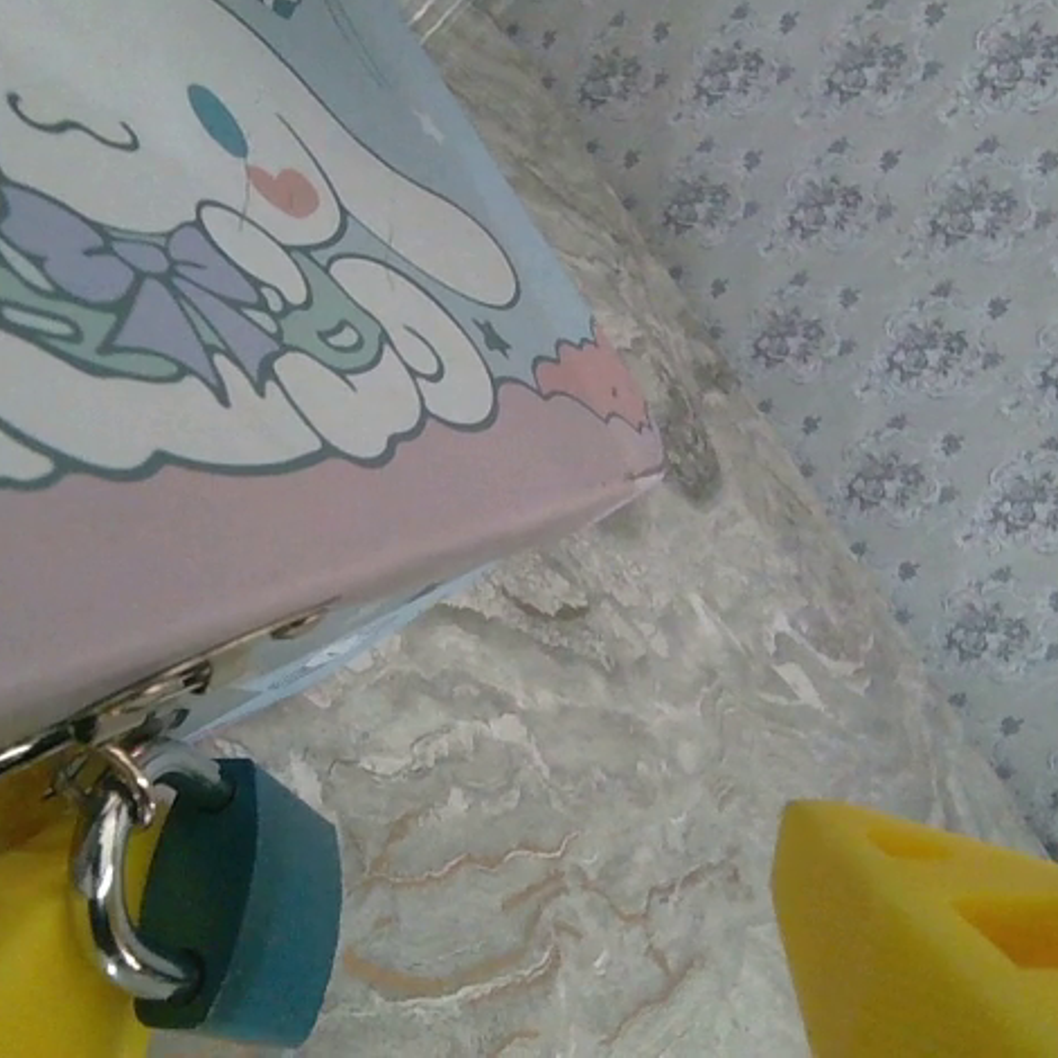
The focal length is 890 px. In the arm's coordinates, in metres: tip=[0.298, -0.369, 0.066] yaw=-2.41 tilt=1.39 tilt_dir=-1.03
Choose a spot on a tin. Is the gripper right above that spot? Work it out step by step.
Tin: at (185, 383)
Where the gripper would land: (210, 982)
Error right in the picture ≈ -0.053 m
Error up in the picture ≈ 0.004 m
Picture right, in the arm's axes = (cos(yaw), sin(yaw)) = (cos(-2.41), sin(-2.41)) = (-0.744, -0.668)
Picture up, in the arm's axes = (-sin(yaw), cos(yaw)) = (0.668, -0.744)
Move = error right * picture right + error up * picture up = -0.053 * (-0.744, -0.668) + 0.004 * (0.668, -0.744) = (0.042, 0.032) m
Target = tip + move = (0.298, -0.369) + (0.042, 0.032) = (0.340, -0.337) m
Length of the move = sqrt(0.042^2 + 0.032^2) = 0.053 m
Lined up (within 0.02 m)? 0.053 >= 0.02, so no
